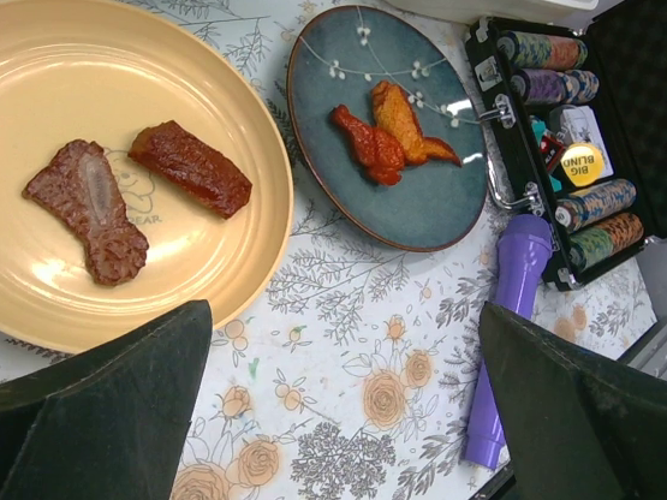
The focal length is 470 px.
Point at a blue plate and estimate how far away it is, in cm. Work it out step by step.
Position in the image: (352, 47)
Edge pixels: (328, 11), (446, 247)
Size in pixels = sqrt((446 - 328)**2 + (247 - 11)**2) = 264 px
Physical size ~ 20.8 cm
Distance = focal length * physical size / size in pixels = 470 * 20.8 / 264 = 37.0 cm
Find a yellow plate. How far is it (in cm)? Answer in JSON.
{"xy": [72, 66], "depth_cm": 26.3}
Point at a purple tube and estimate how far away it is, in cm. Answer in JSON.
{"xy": [525, 239], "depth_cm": 43.4}
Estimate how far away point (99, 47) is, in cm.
27.0
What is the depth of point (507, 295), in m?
0.424
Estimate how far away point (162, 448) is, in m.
0.112
